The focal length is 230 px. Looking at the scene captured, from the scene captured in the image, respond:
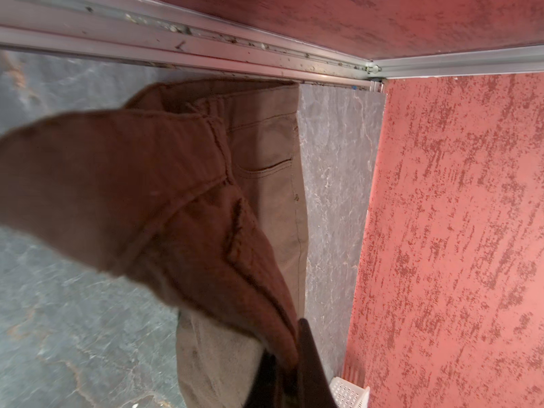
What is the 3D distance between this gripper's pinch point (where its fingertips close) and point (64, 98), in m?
0.21

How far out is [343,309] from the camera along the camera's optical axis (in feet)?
2.17

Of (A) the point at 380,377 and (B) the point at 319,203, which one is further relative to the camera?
(A) the point at 380,377

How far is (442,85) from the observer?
0.43 m

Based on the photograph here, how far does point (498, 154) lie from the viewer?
1.296 ft

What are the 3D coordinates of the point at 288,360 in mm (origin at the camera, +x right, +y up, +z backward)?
(6, -47, -73)

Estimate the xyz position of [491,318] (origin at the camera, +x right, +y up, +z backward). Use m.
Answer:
(0.473, -0.232, -0.460)

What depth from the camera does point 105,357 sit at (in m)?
0.24

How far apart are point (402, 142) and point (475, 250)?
0.875ft

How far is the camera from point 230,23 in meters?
0.28

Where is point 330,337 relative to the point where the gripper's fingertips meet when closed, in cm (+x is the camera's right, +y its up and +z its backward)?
(16.8, -31.4, -56.4)

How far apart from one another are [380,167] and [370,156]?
0.233ft

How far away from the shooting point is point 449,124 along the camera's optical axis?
44.1 cm

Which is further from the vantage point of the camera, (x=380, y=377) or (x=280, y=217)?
(x=380, y=377)

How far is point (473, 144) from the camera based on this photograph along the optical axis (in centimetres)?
41.9

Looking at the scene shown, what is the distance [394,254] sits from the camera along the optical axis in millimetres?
595

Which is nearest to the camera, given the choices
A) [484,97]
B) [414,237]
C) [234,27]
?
[234,27]

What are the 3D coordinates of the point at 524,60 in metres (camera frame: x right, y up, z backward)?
(0.401, 0.213, -0.332)

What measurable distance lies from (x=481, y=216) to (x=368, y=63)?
0.38 m

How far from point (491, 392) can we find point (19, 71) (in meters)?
0.89

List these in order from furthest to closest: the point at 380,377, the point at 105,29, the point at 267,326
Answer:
1. the point at 380,377
2. the point at 105,29
3. the point at 267,326

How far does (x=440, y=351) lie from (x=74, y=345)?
73.9cm

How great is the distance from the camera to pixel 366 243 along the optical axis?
65.5 cm

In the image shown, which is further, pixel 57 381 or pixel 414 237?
pixel 414 237

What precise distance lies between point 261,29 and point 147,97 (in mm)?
189

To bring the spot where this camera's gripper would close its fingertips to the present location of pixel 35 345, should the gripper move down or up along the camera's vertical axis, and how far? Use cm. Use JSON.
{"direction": "down", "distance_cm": 5.7}

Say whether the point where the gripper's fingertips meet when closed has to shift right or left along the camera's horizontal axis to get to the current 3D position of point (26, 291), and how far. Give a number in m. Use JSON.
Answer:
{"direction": "left", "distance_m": 0.191}
